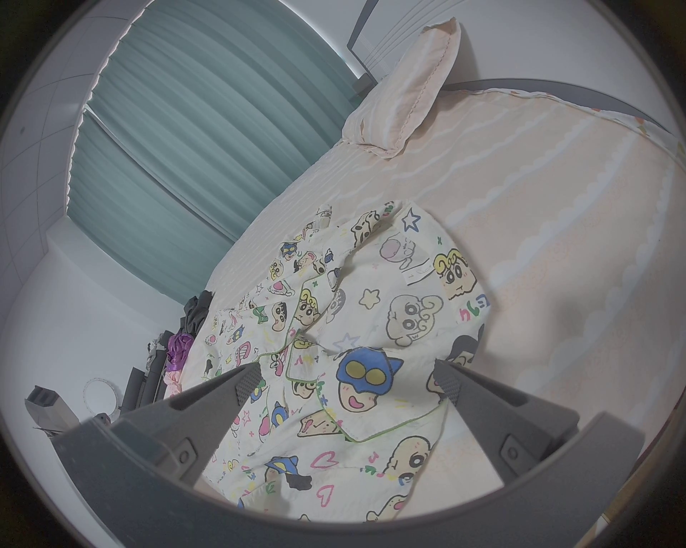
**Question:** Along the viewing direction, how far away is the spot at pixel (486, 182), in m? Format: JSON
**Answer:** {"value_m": 0.165}

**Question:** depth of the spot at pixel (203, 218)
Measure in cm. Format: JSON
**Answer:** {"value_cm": 142.7}

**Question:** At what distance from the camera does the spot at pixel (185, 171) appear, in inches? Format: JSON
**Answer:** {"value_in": 44.9}

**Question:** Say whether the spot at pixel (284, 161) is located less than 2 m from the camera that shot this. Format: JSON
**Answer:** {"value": true}

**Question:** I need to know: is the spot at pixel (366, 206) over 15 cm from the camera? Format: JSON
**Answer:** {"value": true}

